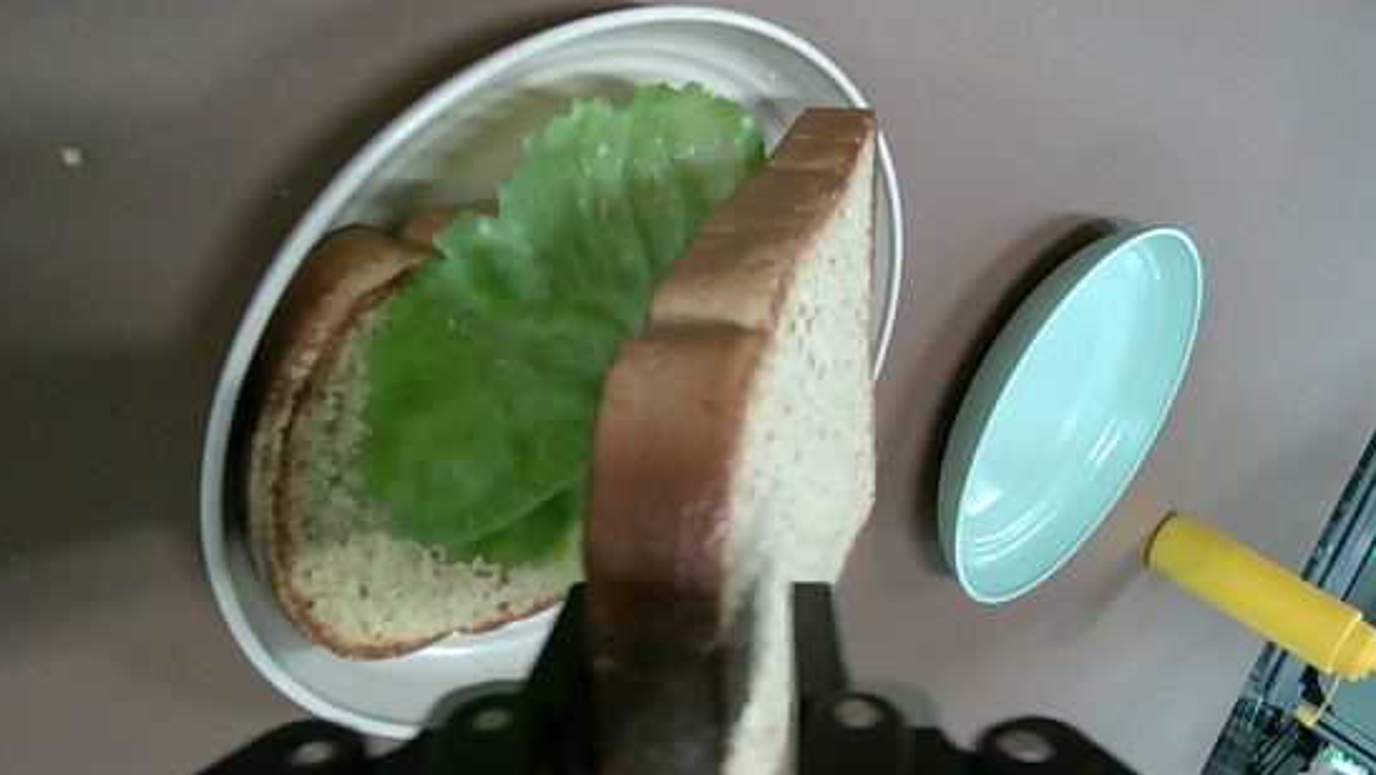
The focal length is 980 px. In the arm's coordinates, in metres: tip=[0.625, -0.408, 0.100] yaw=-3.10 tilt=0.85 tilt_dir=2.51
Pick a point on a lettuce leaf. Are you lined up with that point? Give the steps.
Lettuce leaf: pixel (494, 348)
Going straight down, the gripper lands at: (543, 481)
Error right in the picture: about 0.002 m
Error up in the picture: about 0.024 m
Picture right, in the arm's axes = (cos(yaw), sin(yaw)) = (cos(-3.10), sin(-3.10)) = (-0.999, -0.042)
Picture up, in the arm's axes = (-sin(yaw), cos(yaw)) = (0.042, -0.999)
Move = error right * picture right + error up * picture up = 0.002 * (-0.999, -0.042) + 0.024 * (0.042, -0.999) = (-0.001, -0.024) m
Target = tip + move = (0.625, -0.408) + (-0.001, -0.024) = (0.624, -0.432) m
Distance to move = sqrt((-0.001)^2 + (-0.024)^2) = 0.024 m
Lined up (within 0.02 m)? 0.024 >= 0.02, so no
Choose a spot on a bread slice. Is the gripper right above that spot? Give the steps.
Bread slice: pixel (735, 459)
Going straight down, the gripper lands at: (543, 481)
Error right in the picture: about -0.007 m, ignoring height (the point only appears right of the landing spot because of the viewpoint)
Error up in the picture: about 0.058 m
Picture right, in the arm's axes = (cos(yaw), sin(yaw)) = (cos(-3.10), sin(-3.10)) = (-0.999, -0.042)
Picture up, in the arm's axes = (-sin(yaw), cos(yaw)) = (0.042, -0.999)
Move = error right * picture right + error up * picture up = -0.007 * (-0.999, -0.042) + 0.058 * (0.042, -0.999) = (0.009, -0.058) m
Target = tip + move = (0.625, -0.408) + (0.009, -0.058) = (0.634, -0.466) m
Distance to move = sqrt(0.009^2 + (-0.058)^2) = 0.059 m
Lined up (within 0.02 m)? 0.059 >= 0.02, so no
